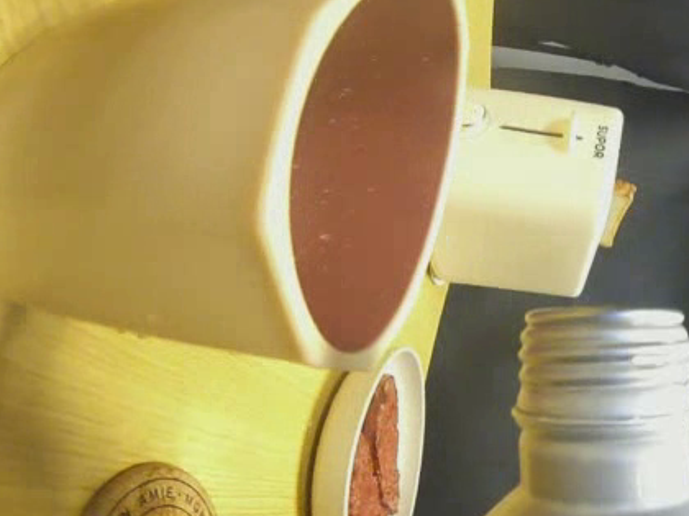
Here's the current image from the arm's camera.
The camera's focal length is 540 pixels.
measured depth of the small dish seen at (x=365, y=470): 30.7 centimetres
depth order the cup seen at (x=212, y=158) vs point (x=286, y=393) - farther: point (x=286, y=393)
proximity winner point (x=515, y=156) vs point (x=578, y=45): point (x=515, y=156)
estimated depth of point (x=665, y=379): 6.7 centimetres
